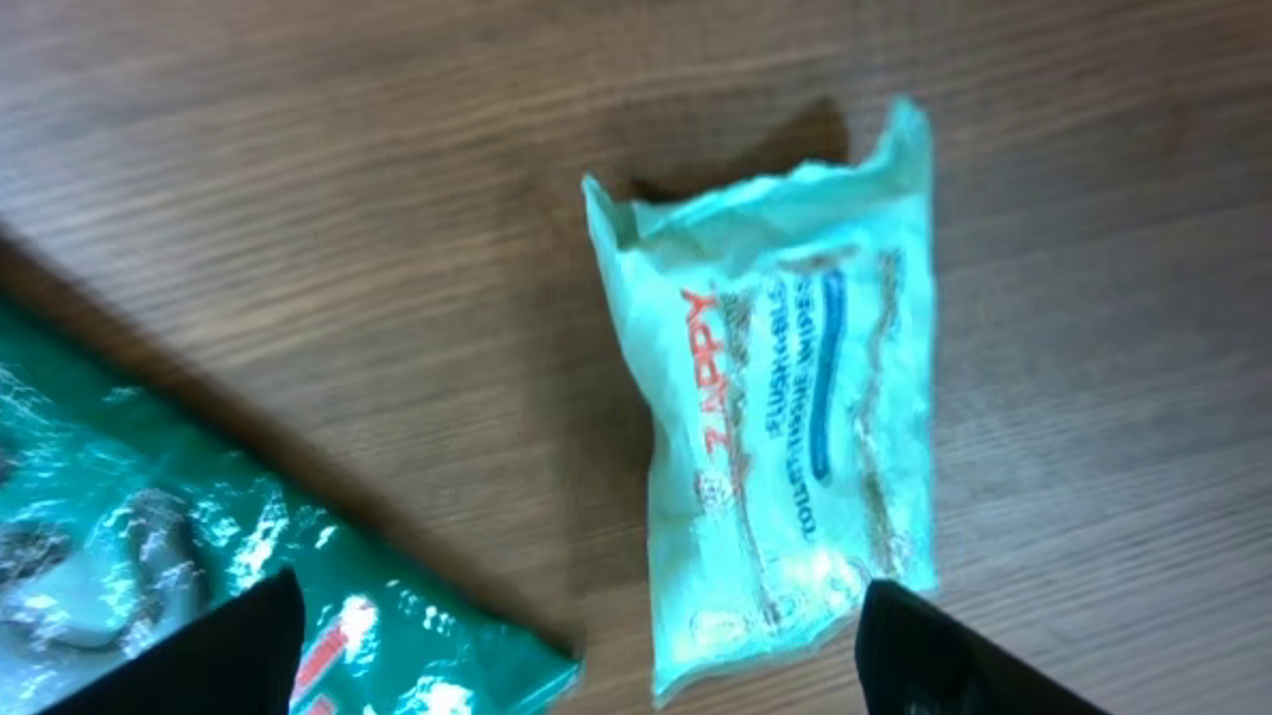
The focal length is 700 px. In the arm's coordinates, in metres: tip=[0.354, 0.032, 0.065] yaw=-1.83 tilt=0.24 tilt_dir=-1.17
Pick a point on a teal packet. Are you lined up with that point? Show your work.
Teal packet: at (769, 275)
Going straight down, the gripper lands at: (520, 412)
Offset right in the image ~ 0.045 m
Offset up in the image ~ 0.038 m
Image right, in the arm's axes = (cos(yaw), sin(yaw)) = (cos(-1.83), sin(-1.83)) = (-0.256, -0.967)
Image up, in the arm's axes = (-sin(yaw), cos(yaw)) = (0.967, -0.256)
Move = offset right * image right + offset up * image up = 0.045 * (-0.256, -0.967) + 0.038 * (0.967, -0.256) = (0.025, -0.053) m
Goal = tip + move = (0.354, 0.032) + (0.025, -0.053) = (0.379, -0.021) m
Distance to move = sqrt(0.025**2 + (-0.053)**2) = 0.059 m
Lined up (within 0.02 m)? 0.059 >= 0.02, so no
